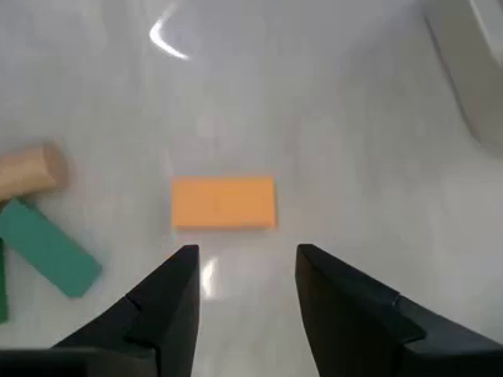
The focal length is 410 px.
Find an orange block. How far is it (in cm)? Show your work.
Pixel: (222, 205)
Endpoints: (171, 202), (275, 202)
Size in the image = 275 - 171 = 104 px
Physical size ≈ 6.1 cm
Distance from the camera = focal length * physical size / size in the image = 410 * 6.1 / 104 = 24.0 cm
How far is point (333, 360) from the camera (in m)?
0.085
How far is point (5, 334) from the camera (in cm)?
24.6
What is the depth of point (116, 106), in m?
0.270
